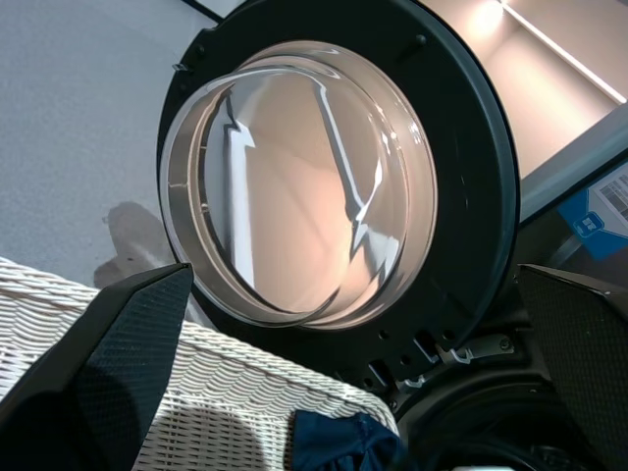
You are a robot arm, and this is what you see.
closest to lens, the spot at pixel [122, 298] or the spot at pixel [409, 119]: spot at pixel [122, 298]
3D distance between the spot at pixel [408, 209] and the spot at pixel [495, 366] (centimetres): 16.9
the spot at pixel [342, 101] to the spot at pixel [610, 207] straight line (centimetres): 23.2
